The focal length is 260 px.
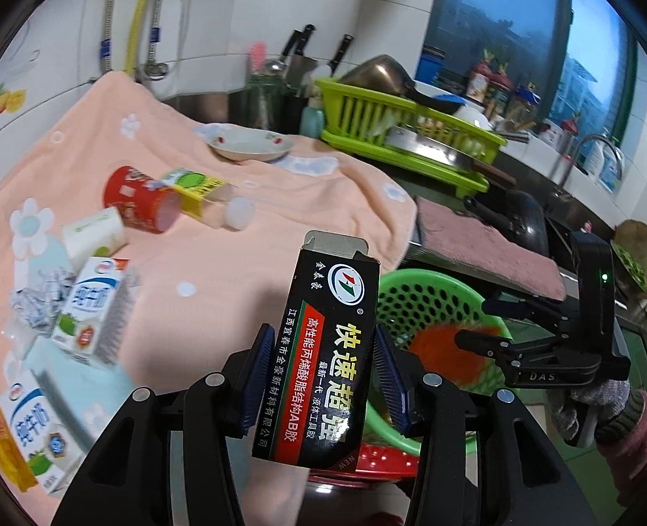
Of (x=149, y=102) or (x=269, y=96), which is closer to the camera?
(x=149, y=102)

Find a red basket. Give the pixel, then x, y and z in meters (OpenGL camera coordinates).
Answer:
(376, 459), at (0.099, -0.366, -0.371)

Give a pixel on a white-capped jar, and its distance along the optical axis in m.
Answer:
(240, 212), 0.304 m

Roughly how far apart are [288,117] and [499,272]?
0.620 meters

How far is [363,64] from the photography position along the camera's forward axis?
1.475 ft

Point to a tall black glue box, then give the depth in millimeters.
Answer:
(326, 329), 115 millimeters

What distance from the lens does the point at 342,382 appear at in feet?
0.333

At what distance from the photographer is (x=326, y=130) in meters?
0.506

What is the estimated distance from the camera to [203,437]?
5.1cm

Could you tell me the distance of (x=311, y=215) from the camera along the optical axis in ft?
1.135

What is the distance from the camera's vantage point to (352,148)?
1.627ft

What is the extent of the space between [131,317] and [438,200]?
55.0 centimetres

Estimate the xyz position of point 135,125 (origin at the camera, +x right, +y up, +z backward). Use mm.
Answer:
(-331, 242, -316)

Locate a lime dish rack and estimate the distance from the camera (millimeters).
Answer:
(406, 120), 439 millimeters

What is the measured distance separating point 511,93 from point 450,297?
778mm

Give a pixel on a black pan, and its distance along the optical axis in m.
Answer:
(527, 220), 0.486 m

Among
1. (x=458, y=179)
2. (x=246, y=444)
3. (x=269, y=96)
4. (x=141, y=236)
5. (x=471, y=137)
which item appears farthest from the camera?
(x=269, y=96)

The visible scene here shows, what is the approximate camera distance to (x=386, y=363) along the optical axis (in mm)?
95

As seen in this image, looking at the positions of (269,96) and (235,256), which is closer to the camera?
(235,256)

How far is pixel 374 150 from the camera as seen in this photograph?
0.487 meters

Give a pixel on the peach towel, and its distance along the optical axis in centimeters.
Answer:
[280, 229], 32.7 centimeters

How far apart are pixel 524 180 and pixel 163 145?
3.524 feet

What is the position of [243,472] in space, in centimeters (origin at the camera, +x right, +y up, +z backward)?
(-5.9, -15.3, -13.6)
